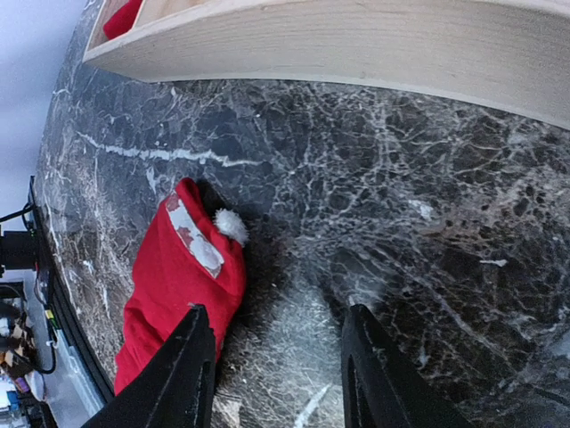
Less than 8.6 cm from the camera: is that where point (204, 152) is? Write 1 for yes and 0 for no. 0
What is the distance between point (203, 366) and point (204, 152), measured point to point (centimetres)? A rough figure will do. About 11 cm.
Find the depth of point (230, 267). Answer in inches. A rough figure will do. About 4 in.
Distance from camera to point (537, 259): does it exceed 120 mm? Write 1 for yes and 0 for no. 0
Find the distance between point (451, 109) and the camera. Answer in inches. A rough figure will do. About 3 in.
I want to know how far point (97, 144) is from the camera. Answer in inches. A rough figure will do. About 10 in.
